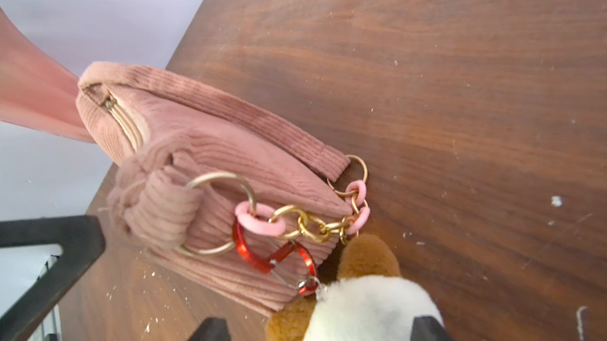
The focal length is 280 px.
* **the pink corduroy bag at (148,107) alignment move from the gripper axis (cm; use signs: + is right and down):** (-10.7, -3.7)
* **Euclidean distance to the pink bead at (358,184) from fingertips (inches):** 4.7
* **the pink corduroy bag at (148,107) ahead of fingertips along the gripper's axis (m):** 0.116
